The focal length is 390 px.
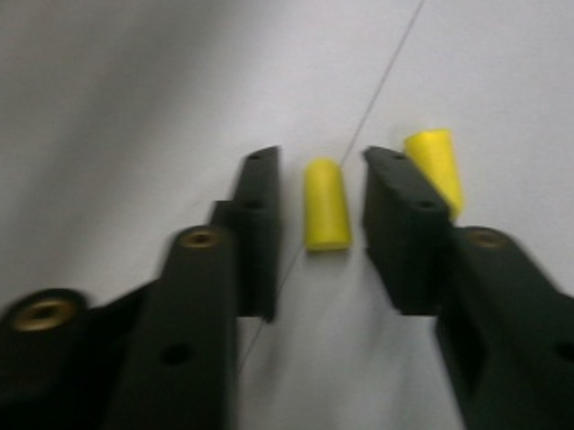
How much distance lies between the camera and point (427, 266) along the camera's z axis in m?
0.074

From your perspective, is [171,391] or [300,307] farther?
[300,307]

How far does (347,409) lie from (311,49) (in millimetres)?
103

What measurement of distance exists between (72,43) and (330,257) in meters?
0.102

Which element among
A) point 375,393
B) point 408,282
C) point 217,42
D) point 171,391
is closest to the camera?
point 171,391

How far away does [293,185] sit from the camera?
111 millimetres

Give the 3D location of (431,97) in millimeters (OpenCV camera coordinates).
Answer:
(44, -36, 117)

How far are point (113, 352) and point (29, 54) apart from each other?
104mm

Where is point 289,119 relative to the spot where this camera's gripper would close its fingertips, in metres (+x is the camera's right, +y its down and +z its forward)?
(-0.006, -0.024, 0.008)

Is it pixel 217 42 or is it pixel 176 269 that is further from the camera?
pixel 217 42

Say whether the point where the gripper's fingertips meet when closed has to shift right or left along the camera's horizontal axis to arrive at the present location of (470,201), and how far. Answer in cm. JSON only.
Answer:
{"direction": "right", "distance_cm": 4.5}

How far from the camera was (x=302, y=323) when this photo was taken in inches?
4.02

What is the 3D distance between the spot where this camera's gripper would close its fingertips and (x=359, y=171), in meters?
0.016

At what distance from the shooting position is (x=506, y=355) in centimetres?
5.1

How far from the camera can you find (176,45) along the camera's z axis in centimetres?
12.0

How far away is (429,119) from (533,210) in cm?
4.0

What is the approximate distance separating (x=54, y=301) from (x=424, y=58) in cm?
11.7

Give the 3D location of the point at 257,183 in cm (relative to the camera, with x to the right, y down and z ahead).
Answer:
(-0.6, -0.7, 8.4)

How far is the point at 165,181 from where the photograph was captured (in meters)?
0.111

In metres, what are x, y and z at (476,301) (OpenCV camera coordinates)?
(0.030, 0.014, 0.060)

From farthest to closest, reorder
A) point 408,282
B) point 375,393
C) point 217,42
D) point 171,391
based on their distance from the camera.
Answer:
point 217,42, point 375,393, point 408,282, point 171,391

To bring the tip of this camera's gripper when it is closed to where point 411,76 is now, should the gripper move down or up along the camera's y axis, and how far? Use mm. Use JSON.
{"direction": "up", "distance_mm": 38}

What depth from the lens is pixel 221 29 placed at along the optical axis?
0.122 meters

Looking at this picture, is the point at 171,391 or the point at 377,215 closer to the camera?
the point at 171,391

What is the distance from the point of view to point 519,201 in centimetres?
11.0

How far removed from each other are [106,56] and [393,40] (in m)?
0.089

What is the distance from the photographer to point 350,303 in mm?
103
